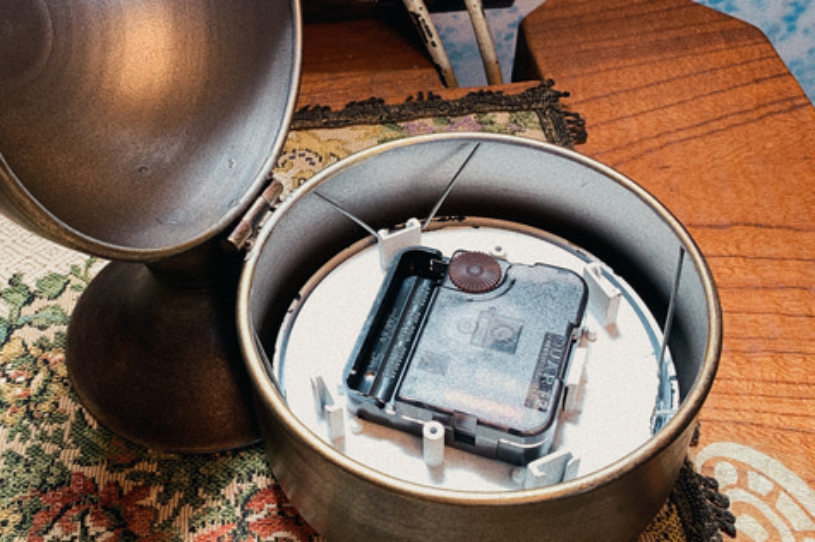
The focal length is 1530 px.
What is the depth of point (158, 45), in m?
0.440
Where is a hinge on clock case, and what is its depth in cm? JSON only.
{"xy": [256, 216], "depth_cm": 44.2}
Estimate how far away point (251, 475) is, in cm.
45.2
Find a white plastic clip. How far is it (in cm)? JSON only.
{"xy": [603, 295], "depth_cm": 43.1}
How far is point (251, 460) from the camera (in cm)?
45.6
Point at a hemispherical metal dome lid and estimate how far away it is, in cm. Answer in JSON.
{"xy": [100, 12], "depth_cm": 43.3}
